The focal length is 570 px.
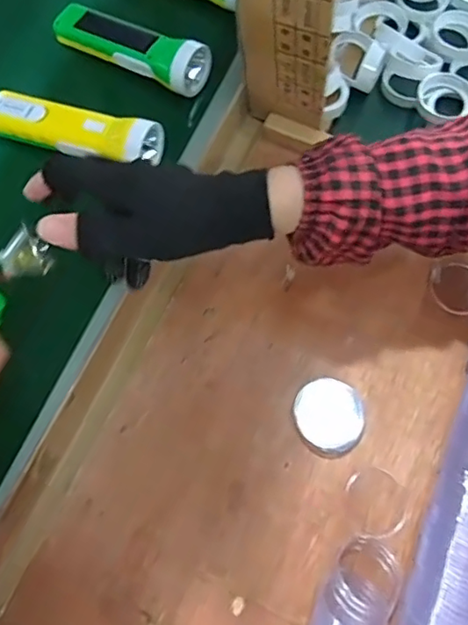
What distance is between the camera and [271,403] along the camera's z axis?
1.515ft

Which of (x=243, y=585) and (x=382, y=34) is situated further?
(x=382, y=34)

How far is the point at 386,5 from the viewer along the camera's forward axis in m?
0.551

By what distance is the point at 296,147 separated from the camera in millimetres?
523

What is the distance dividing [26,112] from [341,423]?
39.8 centimetres

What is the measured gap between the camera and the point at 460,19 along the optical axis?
0.545 metres

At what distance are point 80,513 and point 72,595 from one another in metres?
0.049

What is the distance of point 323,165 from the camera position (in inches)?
13.45

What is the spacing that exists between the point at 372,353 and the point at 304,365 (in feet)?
0.184

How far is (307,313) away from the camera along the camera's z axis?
18.73 inches

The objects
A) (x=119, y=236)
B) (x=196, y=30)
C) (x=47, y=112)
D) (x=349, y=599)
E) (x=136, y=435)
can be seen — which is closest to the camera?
(x=119, y=236)

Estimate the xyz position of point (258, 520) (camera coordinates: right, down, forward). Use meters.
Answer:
(0.019, 0.144, 0.439)

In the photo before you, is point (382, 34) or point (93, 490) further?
point (382, 34)

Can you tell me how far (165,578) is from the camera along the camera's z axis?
1.408 feet

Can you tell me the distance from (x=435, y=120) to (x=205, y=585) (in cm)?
43.1

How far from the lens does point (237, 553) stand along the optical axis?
43.2cm

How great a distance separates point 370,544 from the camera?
0.429m

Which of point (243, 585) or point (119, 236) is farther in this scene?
point (243, 585)

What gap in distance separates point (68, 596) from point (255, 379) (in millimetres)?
191

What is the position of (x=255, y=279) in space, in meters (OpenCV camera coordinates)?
(0.018, -0.030, 0.481)

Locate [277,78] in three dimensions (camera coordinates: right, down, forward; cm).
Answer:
(3.8, -20.3, 46.5)

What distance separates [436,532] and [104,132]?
16.25 inches

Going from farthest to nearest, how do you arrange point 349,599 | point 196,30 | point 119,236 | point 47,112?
point 196,30, point 47,112, point 349,599, point 119,236
